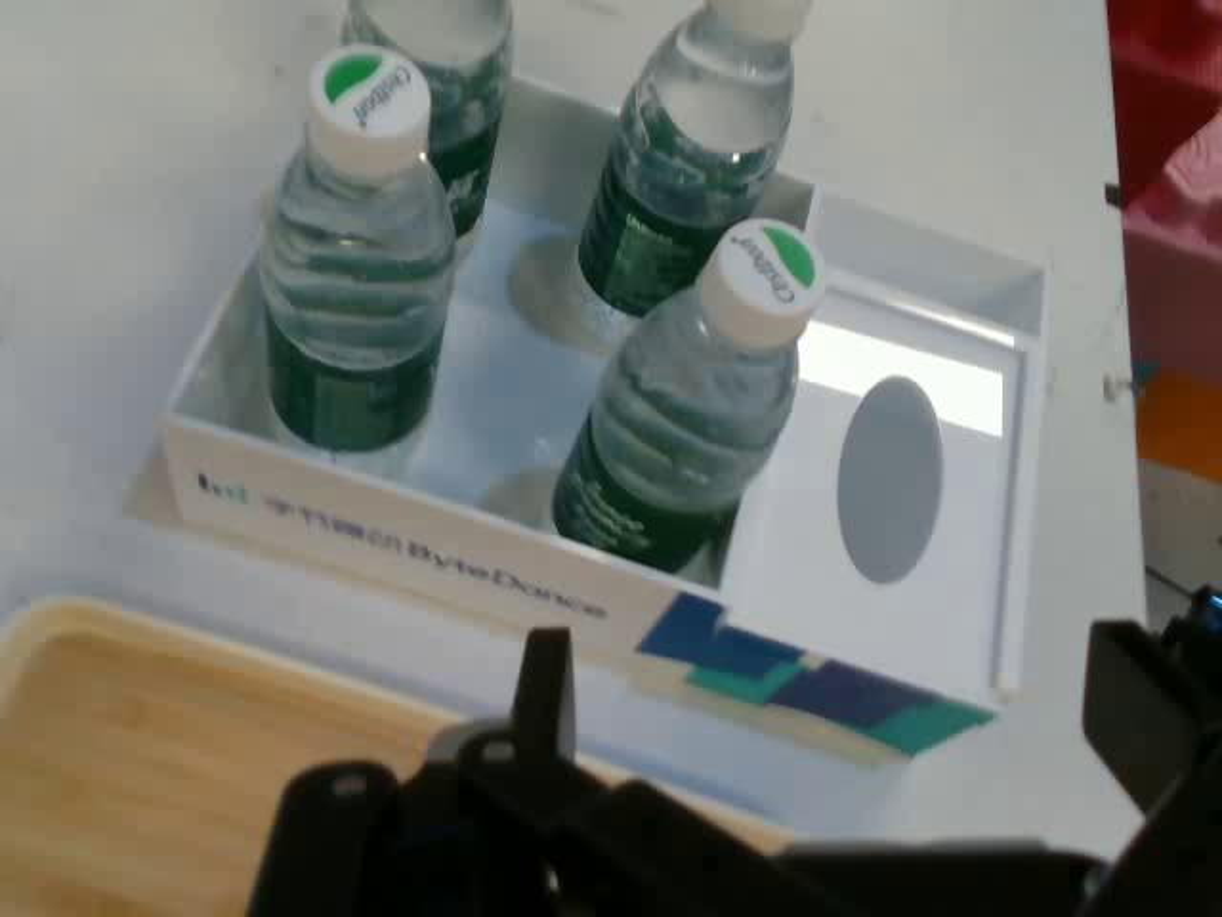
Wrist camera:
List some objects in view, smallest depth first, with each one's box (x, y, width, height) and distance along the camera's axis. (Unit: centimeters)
clear plastic water bottle: [552, 220, 273, 351]; 32.9 cm
clear plastic water bottle: [258, 46, 196, 430]; 33.1 cm
clear plastic water bottle: [342, 0, 170, 248]; 38.8 cm
wooden tray: [0, 600, 456, 315]; 39.1 cm
clear plastic water bottle: [573, 0, 238, 342]; 39.3 cm

